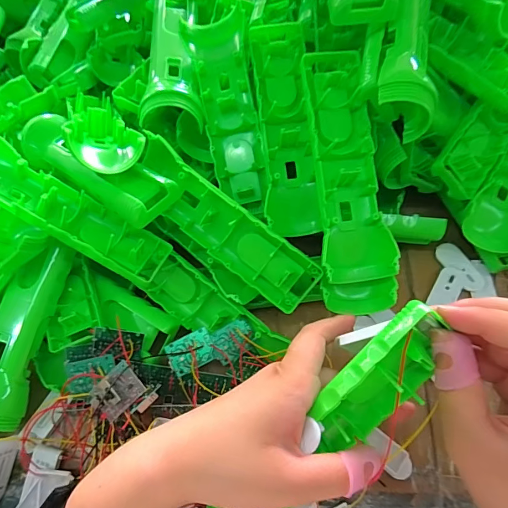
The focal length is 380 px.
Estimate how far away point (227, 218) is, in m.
0.261
